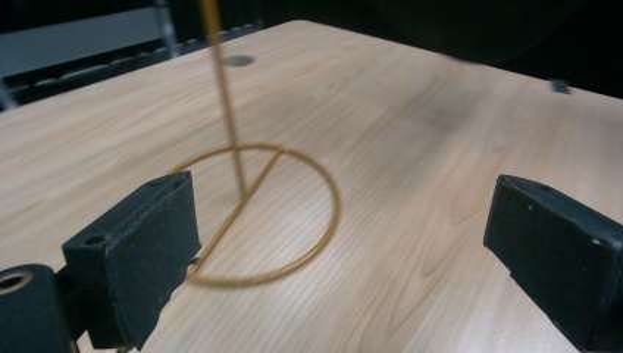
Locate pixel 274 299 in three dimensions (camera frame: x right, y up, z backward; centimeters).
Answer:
(-2.4, -7.8, -20.3)

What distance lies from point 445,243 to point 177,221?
21.1 centimetres

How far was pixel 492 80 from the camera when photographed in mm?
475

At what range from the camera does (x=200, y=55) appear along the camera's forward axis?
525 mm

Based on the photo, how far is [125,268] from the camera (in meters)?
0.063

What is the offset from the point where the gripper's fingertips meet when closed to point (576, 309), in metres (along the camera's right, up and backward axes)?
(0.043, -0.019, 0.051)

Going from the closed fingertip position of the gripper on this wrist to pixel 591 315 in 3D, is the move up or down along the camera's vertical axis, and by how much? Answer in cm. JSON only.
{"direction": "down", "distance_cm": 1.9}

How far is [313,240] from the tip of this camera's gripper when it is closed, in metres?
0.132

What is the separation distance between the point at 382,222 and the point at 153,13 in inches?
70.25

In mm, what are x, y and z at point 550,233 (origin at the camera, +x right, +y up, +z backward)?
(51, -12, -68)

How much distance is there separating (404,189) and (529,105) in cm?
26.0

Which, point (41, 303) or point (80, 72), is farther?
point (80, 72)

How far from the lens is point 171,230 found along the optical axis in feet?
0.256

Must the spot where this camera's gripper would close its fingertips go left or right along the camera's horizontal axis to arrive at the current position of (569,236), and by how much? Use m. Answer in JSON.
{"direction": "right", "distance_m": 0.043}

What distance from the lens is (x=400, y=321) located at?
19.3 centimetres

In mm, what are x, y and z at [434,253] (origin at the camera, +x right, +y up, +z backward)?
(89, -56, -232)

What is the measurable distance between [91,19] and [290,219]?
1.659 meters

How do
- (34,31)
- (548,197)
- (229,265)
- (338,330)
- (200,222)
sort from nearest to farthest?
(548,197) < (338,330) < (229,265) < (200,222) < (34,31)

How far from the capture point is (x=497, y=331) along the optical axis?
0.620ft

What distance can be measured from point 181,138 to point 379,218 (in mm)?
223

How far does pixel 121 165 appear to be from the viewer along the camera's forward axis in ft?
0.994

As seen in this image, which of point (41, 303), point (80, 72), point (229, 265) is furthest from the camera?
point (80, 72)

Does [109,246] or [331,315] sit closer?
[109,246]

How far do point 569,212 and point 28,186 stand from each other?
14.54 inches

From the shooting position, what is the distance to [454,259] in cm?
22.7

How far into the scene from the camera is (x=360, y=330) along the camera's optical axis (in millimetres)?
189
